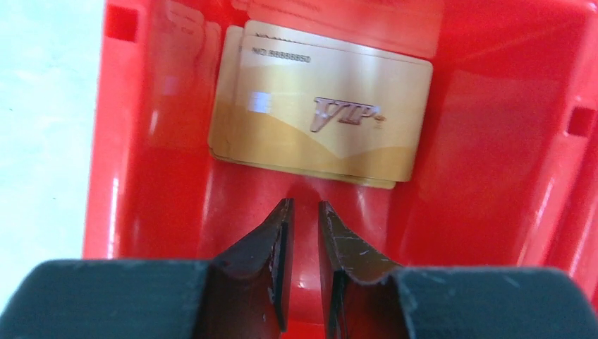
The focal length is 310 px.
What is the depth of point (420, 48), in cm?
13.0
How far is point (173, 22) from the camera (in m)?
0.09
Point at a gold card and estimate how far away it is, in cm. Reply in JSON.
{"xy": [326, 118], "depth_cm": 13.3}
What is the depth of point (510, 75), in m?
0.09
